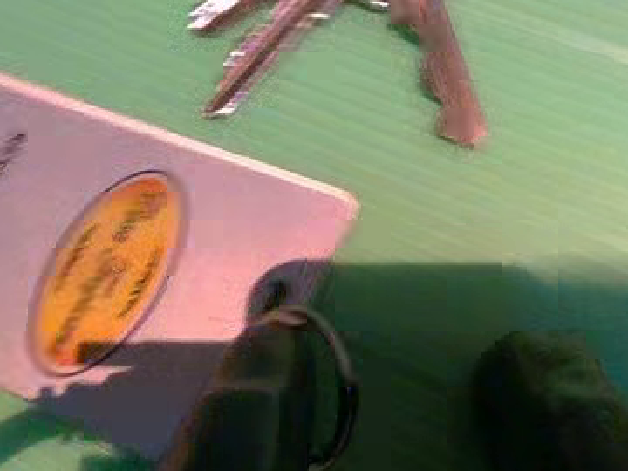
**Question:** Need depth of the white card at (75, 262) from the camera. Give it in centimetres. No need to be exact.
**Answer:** 12 centimetres

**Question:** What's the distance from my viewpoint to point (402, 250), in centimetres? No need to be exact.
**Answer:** 11 centimetres

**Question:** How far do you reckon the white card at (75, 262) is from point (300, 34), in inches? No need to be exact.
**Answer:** 2 inches

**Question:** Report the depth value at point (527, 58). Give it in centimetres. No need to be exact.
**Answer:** 12 centimetres

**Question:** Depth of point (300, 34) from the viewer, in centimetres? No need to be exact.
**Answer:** 13 centimetres

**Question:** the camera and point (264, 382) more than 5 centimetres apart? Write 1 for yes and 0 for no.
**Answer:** 1

